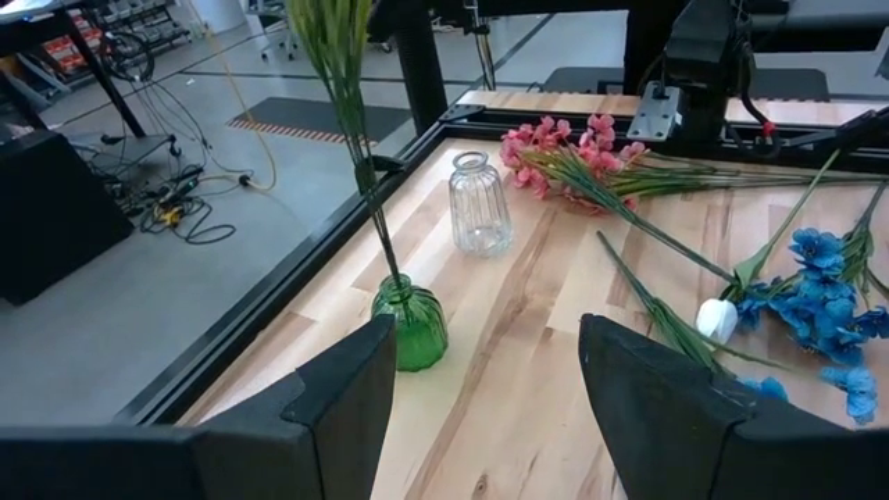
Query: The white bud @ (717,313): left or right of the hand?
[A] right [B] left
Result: A
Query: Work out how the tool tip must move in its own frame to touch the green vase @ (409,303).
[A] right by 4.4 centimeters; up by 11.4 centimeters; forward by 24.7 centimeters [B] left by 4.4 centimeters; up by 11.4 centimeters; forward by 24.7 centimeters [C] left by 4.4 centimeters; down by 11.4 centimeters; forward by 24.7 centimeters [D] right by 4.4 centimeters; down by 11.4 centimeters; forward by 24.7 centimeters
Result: C
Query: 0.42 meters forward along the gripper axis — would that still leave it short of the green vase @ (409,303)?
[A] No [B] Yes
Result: A
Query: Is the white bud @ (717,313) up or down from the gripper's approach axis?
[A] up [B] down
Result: B
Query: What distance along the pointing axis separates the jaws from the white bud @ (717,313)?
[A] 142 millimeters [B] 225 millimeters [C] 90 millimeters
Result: B
